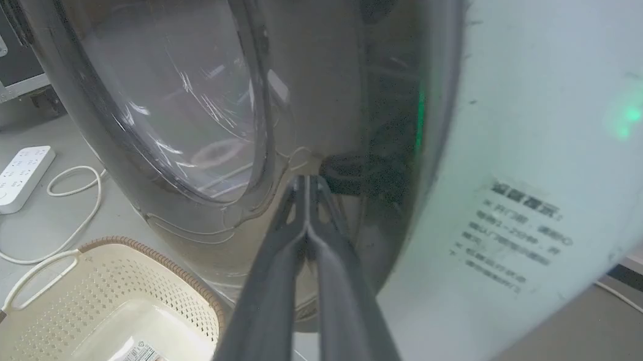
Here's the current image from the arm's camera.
Comparing the surface at [620, 134] and the surface at [154, 347], the more distant object is the surface at [154, 347].
Comparing the surface at [7, 212] and the surface at [181, 175], the more distant object is the surface at [7, 212].
Comparing the surface at [29, 30] and the surface at [200, 298], the more distant object is the surface at [200, 298].
From the lens, the surface at [54, 226] is about 650 millimeters away.
